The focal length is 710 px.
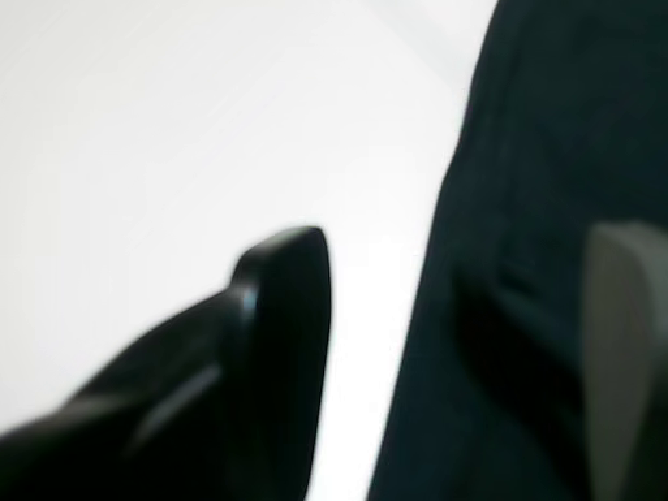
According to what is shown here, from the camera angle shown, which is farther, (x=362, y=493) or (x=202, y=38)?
(x=202, y=38)

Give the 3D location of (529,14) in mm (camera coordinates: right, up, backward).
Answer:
(81, 96, -289)

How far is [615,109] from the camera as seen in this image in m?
0.264

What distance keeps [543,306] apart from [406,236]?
0.052 meters

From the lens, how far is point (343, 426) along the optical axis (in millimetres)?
203

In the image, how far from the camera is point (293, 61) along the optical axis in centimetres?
28.4

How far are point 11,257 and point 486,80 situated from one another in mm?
175

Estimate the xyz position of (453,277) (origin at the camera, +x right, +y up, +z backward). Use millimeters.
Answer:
(39, -9, -228)

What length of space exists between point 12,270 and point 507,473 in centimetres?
16.2

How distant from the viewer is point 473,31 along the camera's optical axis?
0.947 feet

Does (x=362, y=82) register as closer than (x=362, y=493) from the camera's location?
No

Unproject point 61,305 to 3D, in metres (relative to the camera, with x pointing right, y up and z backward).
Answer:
(-0.080, -0.017, -0.231)

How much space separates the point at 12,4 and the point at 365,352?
0.195 m

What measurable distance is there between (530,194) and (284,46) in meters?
0.112

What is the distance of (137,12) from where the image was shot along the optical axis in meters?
0.297

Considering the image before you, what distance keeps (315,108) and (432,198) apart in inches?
2.27

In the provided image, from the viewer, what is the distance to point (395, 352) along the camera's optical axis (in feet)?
0.708

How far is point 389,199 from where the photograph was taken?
24.9cm

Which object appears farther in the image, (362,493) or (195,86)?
(195,86)

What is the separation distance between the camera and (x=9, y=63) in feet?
0.937

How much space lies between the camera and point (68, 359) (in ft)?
0.723
